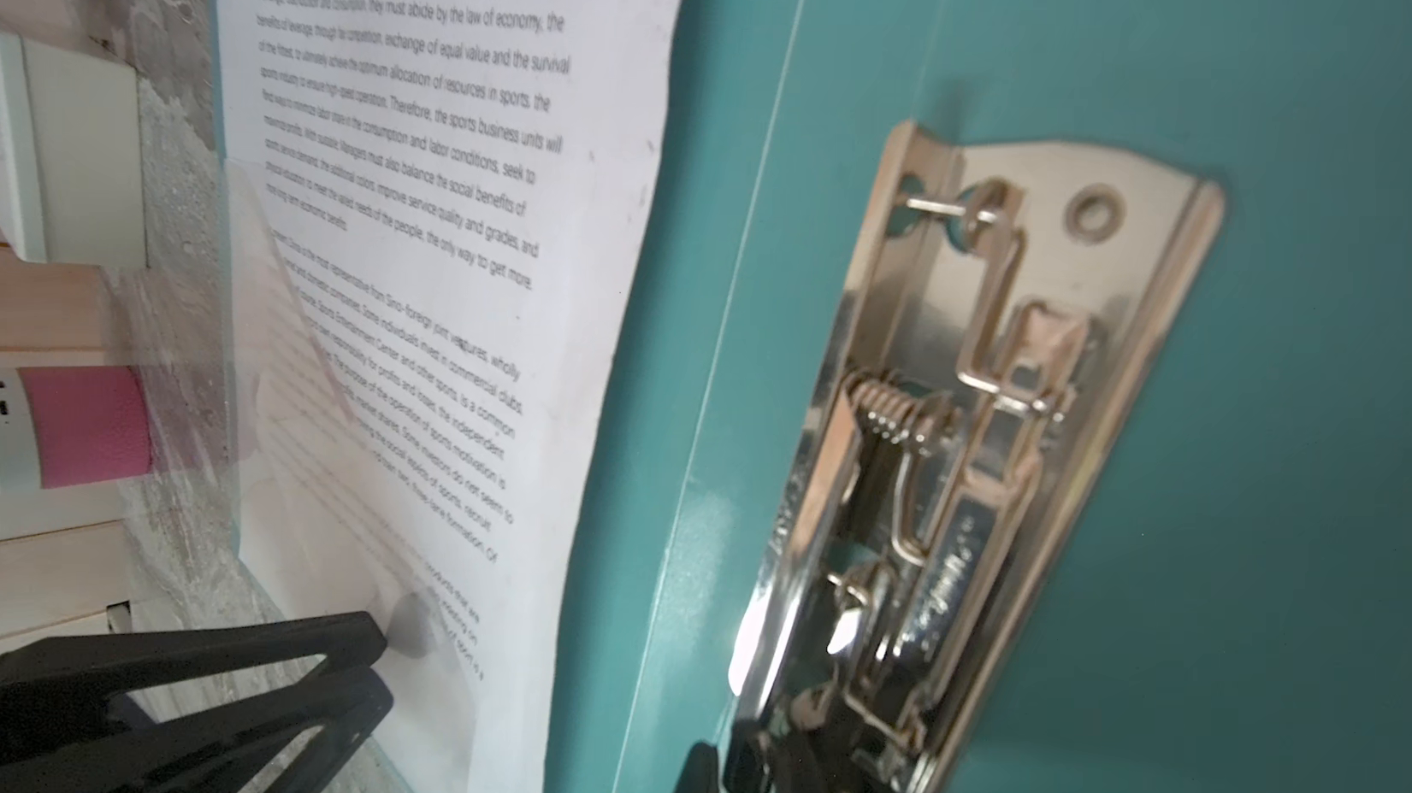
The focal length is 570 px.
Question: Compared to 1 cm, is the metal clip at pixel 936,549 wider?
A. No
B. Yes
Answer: B

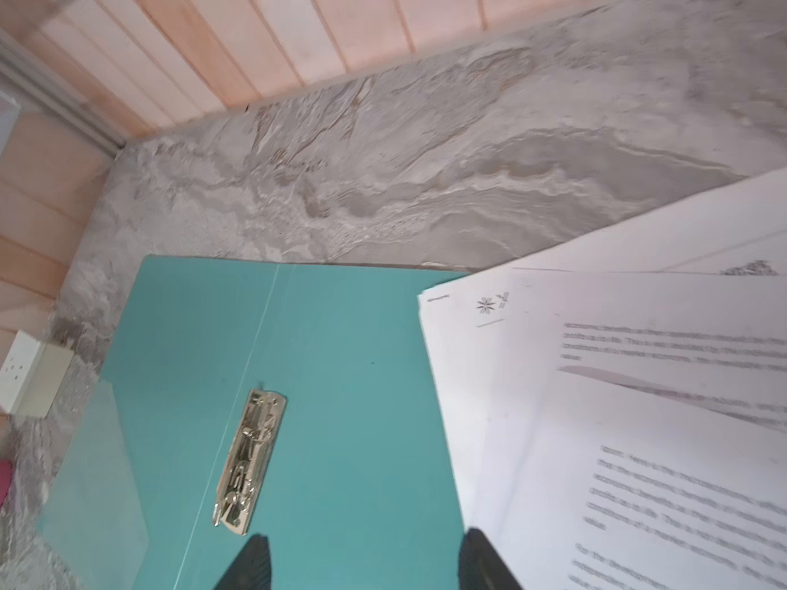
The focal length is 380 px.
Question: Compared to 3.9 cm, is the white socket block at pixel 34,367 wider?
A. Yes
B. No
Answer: A

